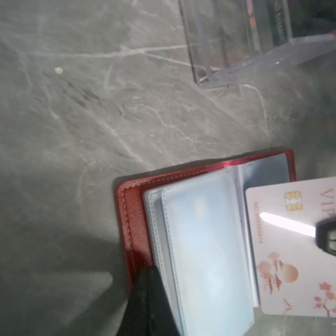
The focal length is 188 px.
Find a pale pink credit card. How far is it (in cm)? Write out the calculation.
Location: (299, 262)
Edge pixels: (294, 181), (306, 316)
Apparent size = sqrt((306 - 294)^2 + (316 - 181)^2) = 136 px
True size ≈ 8.4 cm
Distance from the camera = focal length * true size / apparent size = 188 * 8.4 / 136 = 11.6 cm
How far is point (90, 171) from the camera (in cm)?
9.1
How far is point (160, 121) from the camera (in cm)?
10.9
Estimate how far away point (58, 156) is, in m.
0.085
